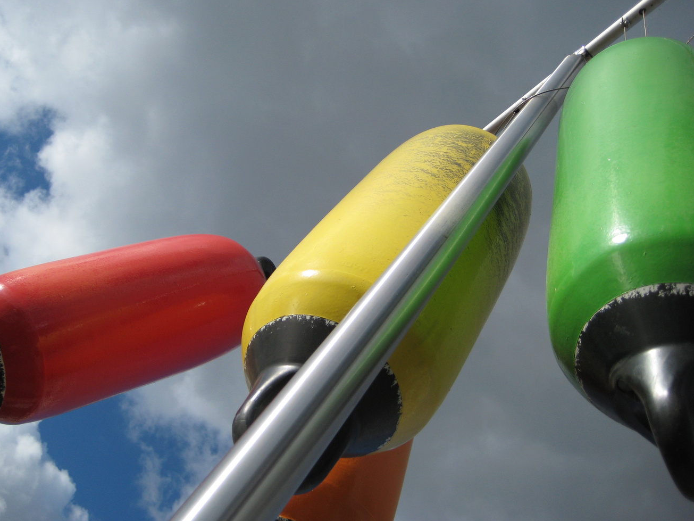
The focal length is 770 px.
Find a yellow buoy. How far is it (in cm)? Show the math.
Location: (361, 263)
Edges: (239, 435), (493, 137)
Apparent size = √((493 − 239)² + (435 − 137)²) = 392 px
Real size ≈ 46.0 cm
Depth = focal length × real size ÷ apparent size = 770 × 46.0 ÷ 392 = 90.4 cm
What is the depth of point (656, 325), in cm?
73.6
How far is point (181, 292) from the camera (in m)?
1.191
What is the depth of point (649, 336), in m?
0.736
